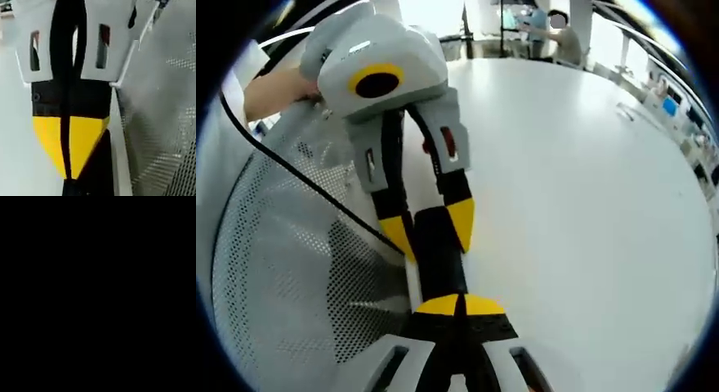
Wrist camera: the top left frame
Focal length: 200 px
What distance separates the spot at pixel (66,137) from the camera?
5.1 in.

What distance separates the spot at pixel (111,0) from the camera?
4.2 in.

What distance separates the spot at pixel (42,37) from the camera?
4.7 in.

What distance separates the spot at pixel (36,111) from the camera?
4.9 in.

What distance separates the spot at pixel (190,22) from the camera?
8.0 in.

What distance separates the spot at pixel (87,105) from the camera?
4.7 in.

